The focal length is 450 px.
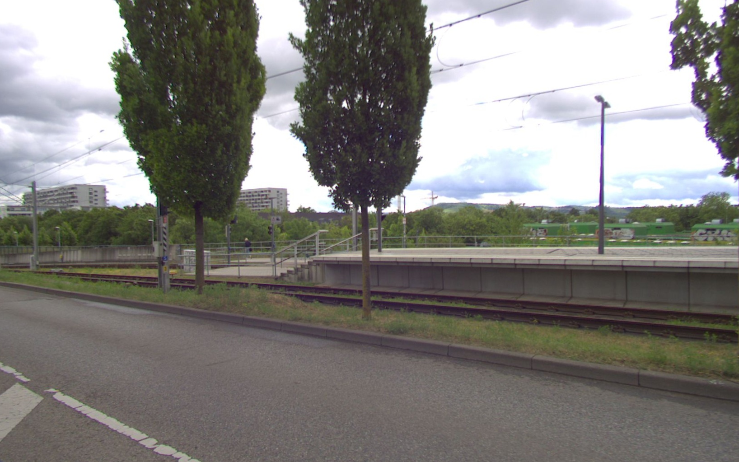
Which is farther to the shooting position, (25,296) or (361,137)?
(25,296)

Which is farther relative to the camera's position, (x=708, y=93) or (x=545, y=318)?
(x=545, y=318)

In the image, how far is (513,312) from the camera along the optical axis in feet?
32.1

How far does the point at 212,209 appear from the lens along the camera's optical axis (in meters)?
11.3

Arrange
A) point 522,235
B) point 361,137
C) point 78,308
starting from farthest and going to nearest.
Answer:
point 522,235
point 78,308
point 361,137

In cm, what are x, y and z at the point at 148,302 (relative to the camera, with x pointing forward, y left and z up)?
(998, 505, -158)

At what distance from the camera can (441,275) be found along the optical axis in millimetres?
13897

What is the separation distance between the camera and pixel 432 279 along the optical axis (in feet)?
46.2

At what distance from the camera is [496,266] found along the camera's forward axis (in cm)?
1288

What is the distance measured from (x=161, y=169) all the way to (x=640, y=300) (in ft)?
38.2

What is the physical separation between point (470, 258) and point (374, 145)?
5.96 metres

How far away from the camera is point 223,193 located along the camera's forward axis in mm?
11331

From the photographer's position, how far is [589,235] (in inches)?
903

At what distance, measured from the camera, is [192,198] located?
35.9 feet

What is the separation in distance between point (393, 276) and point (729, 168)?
33.5ft

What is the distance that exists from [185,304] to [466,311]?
20.0 feet

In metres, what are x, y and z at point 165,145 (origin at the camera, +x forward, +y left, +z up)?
(10.34, 4.79, 1.96)

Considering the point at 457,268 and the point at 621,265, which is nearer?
the point at 621,265

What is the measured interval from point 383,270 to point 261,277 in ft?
19.8

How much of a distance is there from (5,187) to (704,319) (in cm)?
4421

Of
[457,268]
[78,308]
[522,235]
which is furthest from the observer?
[522,235]

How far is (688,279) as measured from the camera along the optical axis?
1047 centimetres

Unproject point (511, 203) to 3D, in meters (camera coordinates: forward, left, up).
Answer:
(30.37, -9.32, 1.77)
